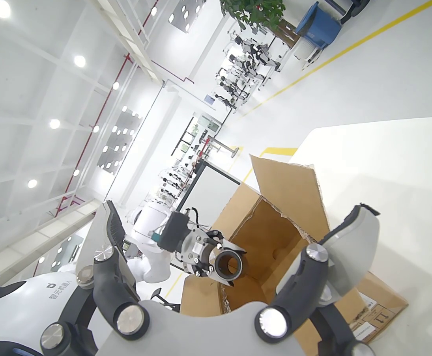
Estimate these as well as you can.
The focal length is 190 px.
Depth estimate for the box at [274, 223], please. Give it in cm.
approximately 49.1 cm
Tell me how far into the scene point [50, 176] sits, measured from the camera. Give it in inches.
approximately 151.7 in
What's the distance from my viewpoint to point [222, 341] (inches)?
approximately 2.3 in
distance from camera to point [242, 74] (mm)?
approximately 4682 mm
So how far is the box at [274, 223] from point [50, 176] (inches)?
approximately 193.3 in
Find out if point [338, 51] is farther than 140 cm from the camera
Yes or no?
yes
